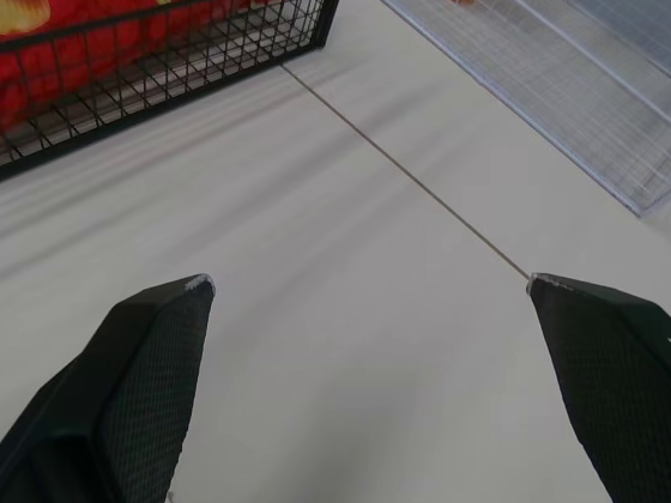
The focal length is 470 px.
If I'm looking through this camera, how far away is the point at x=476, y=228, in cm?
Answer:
The estimated depth of the point at x=476, y=228 from the camera is 28.9 centimetres.
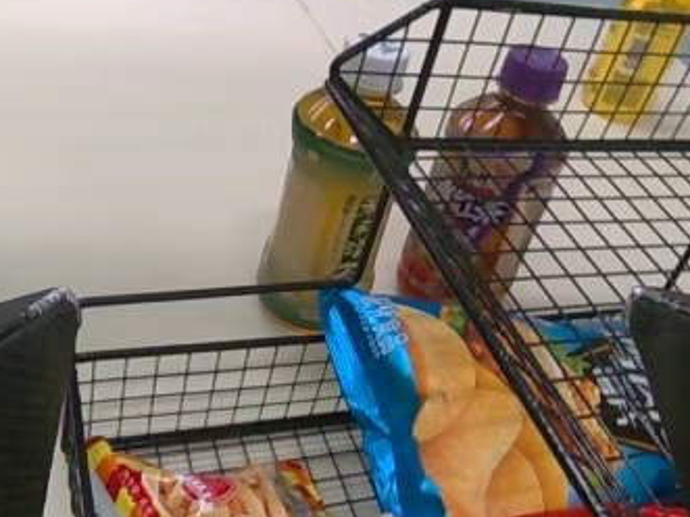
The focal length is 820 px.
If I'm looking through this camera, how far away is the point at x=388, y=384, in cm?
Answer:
The estimated depth of the point at x=388, y=384 from the camera is 29.2 centimetres.
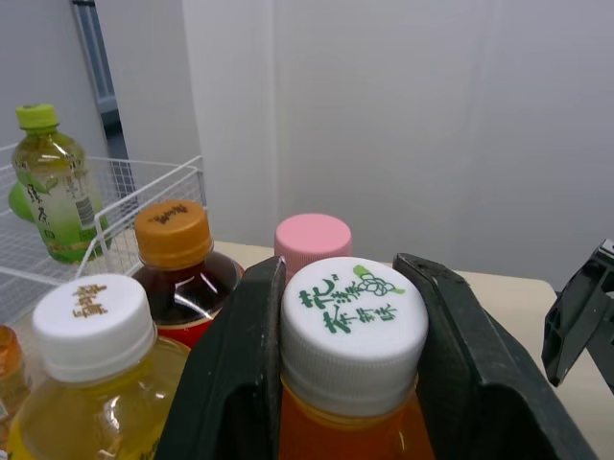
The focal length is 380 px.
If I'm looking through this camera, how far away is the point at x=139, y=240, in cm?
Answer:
The estimated depth of the point at x=139, y=240 from the camera is 15.2 centimetres.
